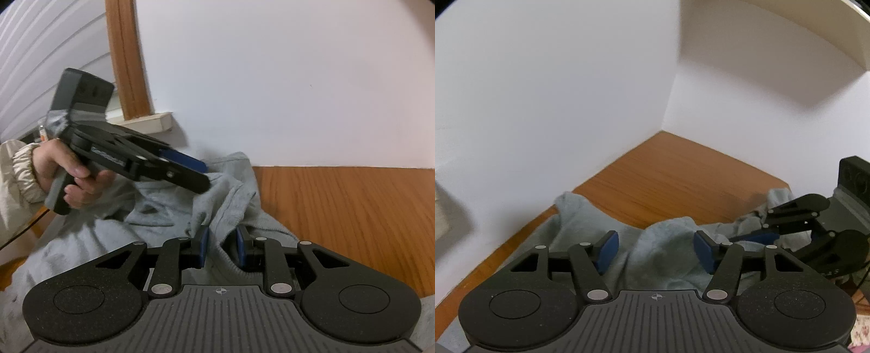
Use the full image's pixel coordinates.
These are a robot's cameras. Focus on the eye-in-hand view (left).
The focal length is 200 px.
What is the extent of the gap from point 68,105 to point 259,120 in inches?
9.98

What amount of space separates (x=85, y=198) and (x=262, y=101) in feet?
0.86

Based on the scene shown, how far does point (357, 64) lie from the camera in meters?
0.20

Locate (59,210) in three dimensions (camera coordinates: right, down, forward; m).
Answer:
(-0.175, 0.028, 0.167)

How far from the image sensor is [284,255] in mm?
81

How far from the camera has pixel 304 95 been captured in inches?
9.94

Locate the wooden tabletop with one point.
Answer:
[353,206]

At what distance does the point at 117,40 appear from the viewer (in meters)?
0.25

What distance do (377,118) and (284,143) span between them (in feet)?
0.54

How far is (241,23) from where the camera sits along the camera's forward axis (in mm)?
215

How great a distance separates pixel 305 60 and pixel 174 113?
0.728 feet

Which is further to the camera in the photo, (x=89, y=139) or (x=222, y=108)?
(x=222, y=108)

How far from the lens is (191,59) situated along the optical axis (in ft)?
0.86

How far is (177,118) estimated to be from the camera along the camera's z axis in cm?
31.9

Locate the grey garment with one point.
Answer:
(169, 214)

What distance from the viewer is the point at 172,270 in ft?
0.22

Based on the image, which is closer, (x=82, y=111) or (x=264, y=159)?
(x=82, y=111)

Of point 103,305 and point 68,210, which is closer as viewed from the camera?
point 103,305

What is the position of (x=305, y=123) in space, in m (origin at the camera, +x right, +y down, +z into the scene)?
(0.127, -0.091, 0.274)
